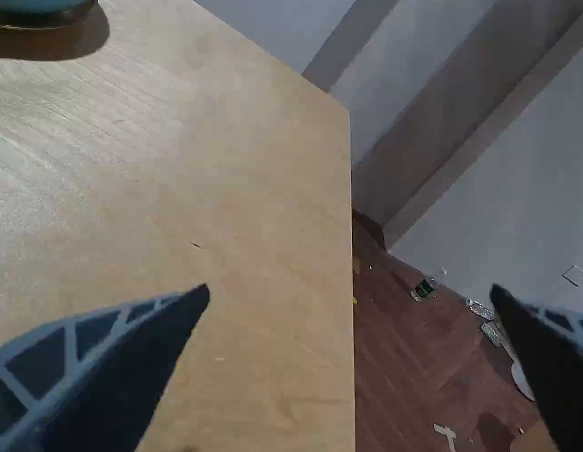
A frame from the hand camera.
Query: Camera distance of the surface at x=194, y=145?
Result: Depth: 335 millimeters.
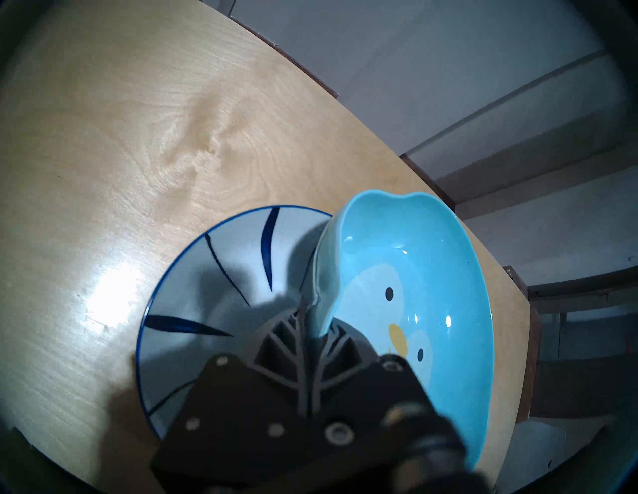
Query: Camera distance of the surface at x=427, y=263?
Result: Depth: 216 millimeters.
